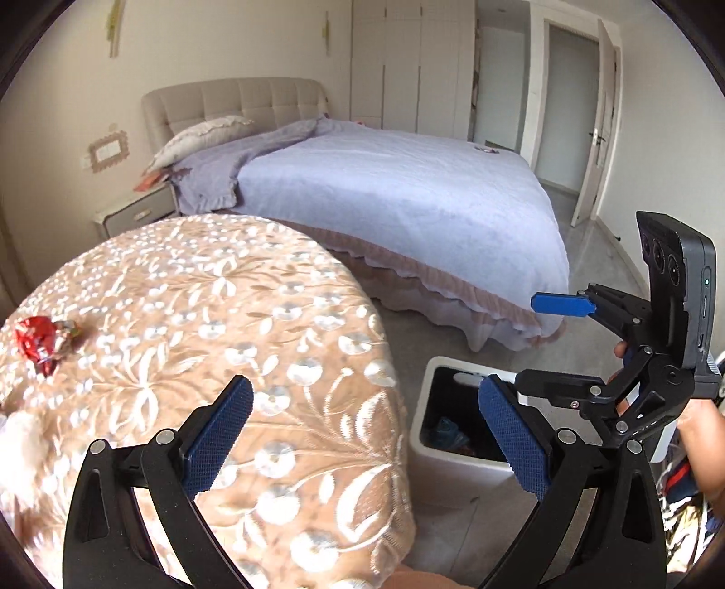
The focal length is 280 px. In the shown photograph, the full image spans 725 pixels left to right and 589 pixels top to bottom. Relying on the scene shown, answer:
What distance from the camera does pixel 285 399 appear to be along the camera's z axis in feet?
0.551

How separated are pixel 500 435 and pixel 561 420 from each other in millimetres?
835

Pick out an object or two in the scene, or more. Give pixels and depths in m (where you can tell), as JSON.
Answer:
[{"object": "large bed", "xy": [408, 204], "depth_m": 0.718}, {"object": "white trash bin", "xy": [447, 471], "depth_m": 0.368}, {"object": "open door", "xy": [594, 136]}, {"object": "round lace-covered table", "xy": [254, 326]}, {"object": "crumpled red wrapper", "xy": [36, 342]}]

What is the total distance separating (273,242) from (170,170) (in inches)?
54.15

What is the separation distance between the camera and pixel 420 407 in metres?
0.417

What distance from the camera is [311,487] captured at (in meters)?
0.123

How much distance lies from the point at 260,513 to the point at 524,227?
2.428 feet

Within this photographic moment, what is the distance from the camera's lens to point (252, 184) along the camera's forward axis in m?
0.931

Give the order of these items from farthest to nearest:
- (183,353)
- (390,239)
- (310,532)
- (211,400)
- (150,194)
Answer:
(150,194), (390,239), (183,353), (211,400), (310,532)

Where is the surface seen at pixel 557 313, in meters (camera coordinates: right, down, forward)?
(0.159, 0.009, 0.191)

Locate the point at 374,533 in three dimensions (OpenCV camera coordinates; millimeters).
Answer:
(5, 113, 103)

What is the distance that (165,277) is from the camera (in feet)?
0.908

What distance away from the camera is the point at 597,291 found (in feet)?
0.582

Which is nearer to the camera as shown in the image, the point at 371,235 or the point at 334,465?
the point at 334,465

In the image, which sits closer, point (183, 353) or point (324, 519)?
point (324, 519)

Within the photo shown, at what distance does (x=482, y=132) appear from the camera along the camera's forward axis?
298.4 centimetres

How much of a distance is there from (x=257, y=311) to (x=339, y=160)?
2.824 feet

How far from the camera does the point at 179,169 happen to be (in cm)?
109.7
